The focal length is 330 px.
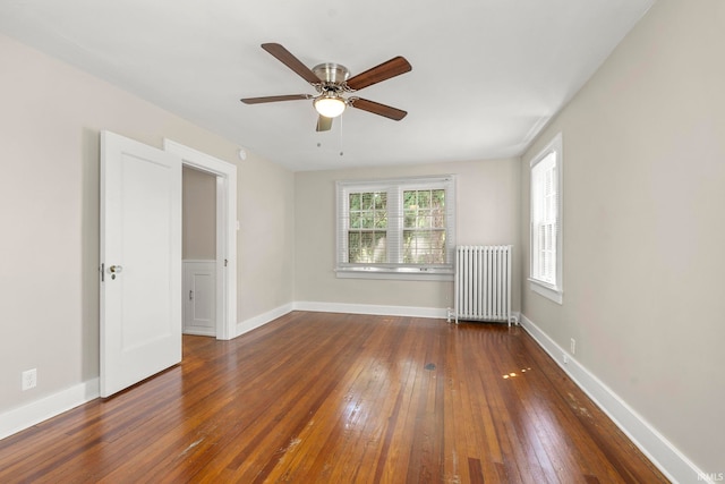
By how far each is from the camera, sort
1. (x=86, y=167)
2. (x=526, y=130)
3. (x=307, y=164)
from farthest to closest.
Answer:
(x=307, y=164) → (x=526, y=130) → (x=86, y=167)

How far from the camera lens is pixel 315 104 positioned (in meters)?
2.40

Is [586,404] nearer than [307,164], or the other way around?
[586,404]

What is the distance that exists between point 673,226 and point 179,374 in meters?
3.73

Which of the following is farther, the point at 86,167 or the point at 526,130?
the point at 526,130

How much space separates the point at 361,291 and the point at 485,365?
8.78 feet

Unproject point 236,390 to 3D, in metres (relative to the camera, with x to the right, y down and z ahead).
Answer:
(-1.02, 1.20, 2.70)

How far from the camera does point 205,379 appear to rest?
9.60 feet

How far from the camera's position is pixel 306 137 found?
13.2 feet

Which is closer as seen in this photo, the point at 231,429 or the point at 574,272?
the point at 231,429

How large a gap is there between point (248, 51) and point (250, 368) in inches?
105

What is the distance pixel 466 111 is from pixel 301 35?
182 cm

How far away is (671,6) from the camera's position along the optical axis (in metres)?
1.69

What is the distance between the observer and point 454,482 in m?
1.64

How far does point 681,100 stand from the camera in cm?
162

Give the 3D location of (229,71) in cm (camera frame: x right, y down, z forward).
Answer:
(-99, -127, 248)

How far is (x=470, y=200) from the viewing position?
5.16m

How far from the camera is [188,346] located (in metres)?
3.88

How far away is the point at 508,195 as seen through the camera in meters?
5.04

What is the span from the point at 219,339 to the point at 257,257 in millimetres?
1209

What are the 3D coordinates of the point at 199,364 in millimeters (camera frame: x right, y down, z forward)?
(-1604, 1207, 3287)

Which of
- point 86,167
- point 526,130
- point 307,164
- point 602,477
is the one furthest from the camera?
point 307,164

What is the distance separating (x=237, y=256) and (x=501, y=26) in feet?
12.1
